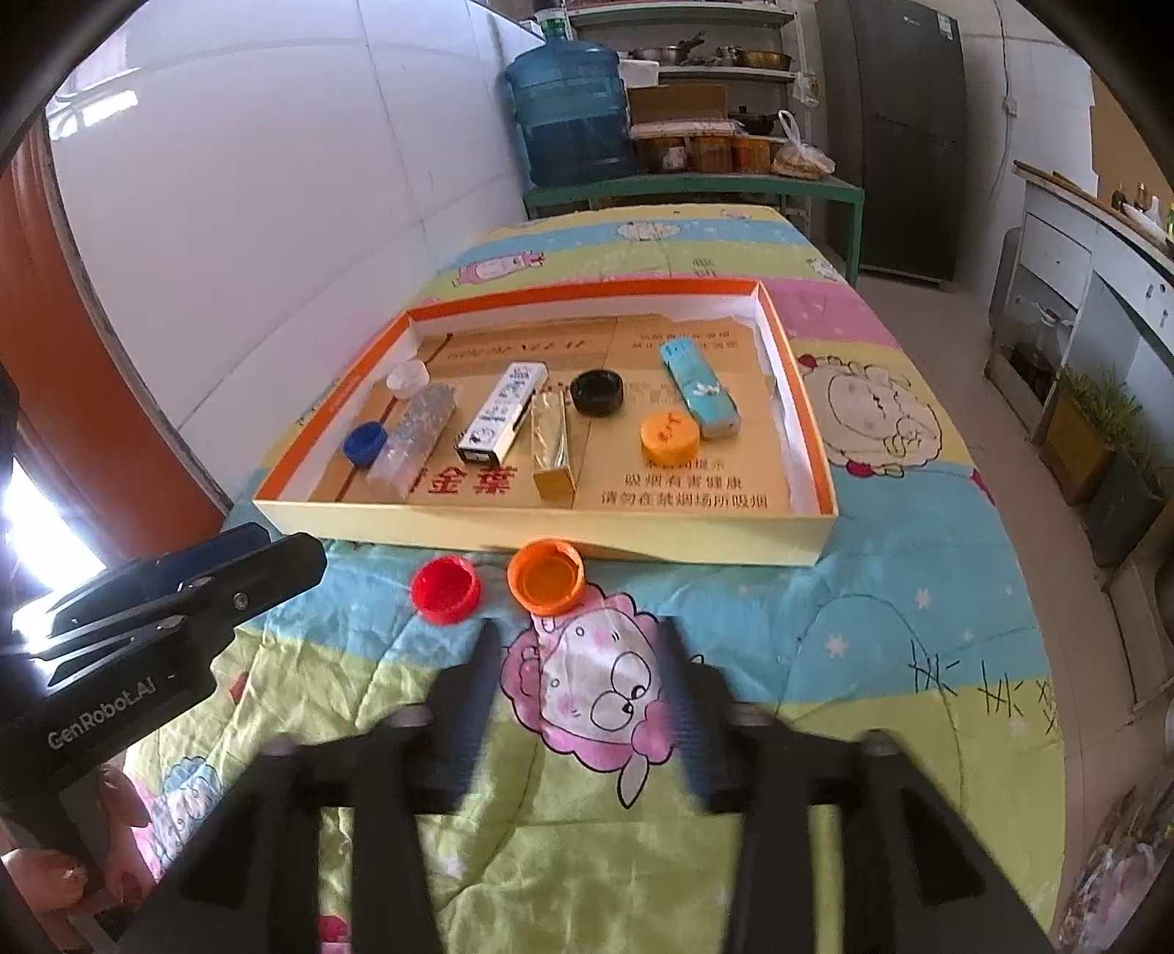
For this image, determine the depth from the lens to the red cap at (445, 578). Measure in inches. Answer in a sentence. The distance from the camera to the red cap at (445, 578) is 7.4 in.
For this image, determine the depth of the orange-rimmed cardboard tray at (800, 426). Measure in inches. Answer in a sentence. The distance from the camera to the orange-rimmed cardboard tray at (800, 426) is 7.8 in.
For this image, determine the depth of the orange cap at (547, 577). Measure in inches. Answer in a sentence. The distance from the camera to the orange cap at (547, 577) is 7.3 in.
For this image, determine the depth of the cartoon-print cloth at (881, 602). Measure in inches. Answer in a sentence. The distance from the camera to the cartoon-print cloth at (881, 602) is 6.1 in.
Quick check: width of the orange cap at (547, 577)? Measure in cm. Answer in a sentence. A gripper closing on the orange cap at (547, 577) needs an opening of about 3.2 cm.
